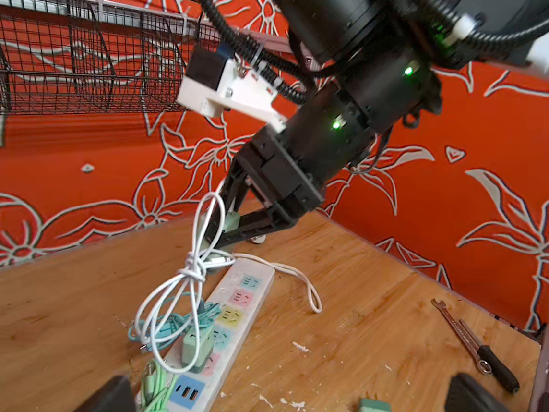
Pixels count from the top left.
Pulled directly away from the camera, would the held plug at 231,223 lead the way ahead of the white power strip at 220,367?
no

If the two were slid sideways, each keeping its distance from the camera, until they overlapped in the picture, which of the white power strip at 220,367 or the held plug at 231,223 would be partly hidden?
the white power strip

